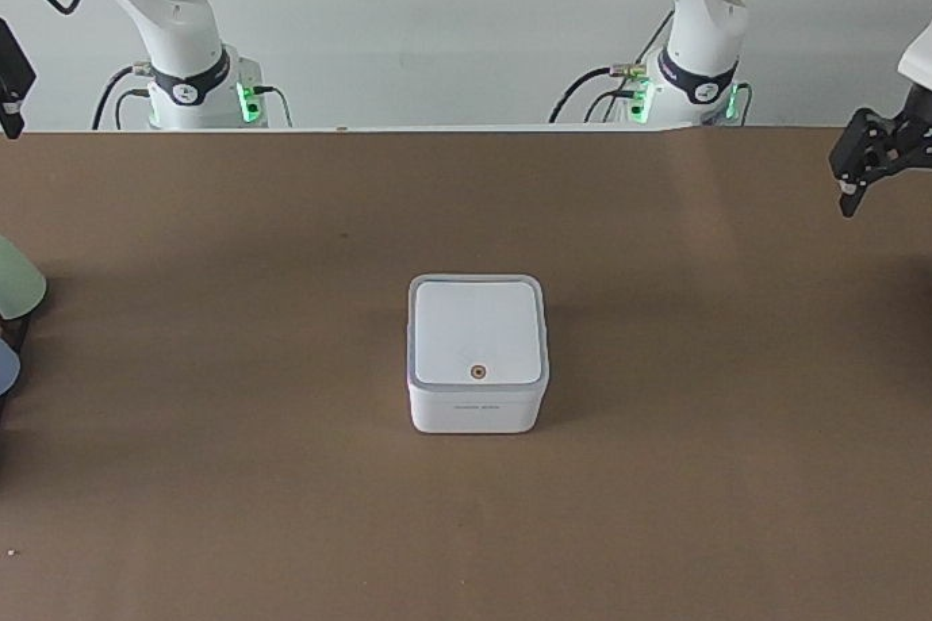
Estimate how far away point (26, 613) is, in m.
0.831
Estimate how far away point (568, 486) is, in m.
0.922
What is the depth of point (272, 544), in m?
0.877
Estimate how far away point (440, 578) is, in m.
0.860
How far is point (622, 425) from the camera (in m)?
0.966
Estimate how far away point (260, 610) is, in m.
0.839
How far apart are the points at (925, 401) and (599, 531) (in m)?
0.437
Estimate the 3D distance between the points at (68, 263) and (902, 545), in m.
1.051
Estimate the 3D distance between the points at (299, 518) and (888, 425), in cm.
68.4
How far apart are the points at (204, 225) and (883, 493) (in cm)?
90.0
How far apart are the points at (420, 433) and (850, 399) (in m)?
0.514
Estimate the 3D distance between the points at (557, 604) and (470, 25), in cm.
136.3
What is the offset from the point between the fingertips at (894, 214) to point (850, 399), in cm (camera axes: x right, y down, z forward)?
7.1, 20.0, 23.4
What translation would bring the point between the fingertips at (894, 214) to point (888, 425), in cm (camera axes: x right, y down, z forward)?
10.6, 22.7, 21.4
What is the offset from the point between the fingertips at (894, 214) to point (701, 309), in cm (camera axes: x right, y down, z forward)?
-8.4, 9.4, 31.1
